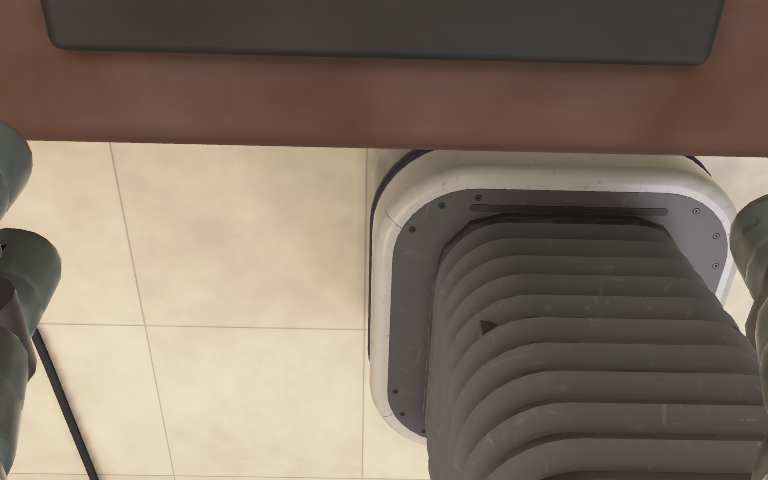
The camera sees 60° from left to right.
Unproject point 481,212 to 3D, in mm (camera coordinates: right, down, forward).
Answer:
(119, -34, 816)

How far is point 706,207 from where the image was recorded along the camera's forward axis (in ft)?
2.668

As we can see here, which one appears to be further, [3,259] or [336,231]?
[336,231]

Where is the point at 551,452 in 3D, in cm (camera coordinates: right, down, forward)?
(12.5, 15.8, 49.9)

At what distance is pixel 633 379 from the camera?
56.5 centimetres

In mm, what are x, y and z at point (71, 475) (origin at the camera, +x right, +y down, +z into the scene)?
(-663, 500, 1421)

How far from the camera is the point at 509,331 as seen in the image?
0.633m

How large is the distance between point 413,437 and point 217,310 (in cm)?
43.0

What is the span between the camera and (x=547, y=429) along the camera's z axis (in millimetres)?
527

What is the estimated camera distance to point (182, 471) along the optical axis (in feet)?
4.645

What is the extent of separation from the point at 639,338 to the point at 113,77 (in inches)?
21.87

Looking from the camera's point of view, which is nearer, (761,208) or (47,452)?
(761,208)

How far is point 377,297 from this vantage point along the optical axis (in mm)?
885

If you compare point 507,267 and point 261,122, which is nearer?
point 261,122

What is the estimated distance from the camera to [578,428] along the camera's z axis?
0.525 meters

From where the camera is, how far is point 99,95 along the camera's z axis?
0.635ft

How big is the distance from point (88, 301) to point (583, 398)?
940mm

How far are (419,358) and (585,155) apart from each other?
35.1cm

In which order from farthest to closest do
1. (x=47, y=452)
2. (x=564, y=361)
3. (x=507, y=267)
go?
1. (x=47, y=452)
2. (x=507, y=267)
3. (x=564, y=361)

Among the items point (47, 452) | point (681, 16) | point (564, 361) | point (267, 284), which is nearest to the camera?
point (681, 16)

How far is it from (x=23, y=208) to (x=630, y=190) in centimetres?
93.5

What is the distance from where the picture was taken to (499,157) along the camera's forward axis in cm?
81.8

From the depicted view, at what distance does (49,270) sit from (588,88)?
0.148 m
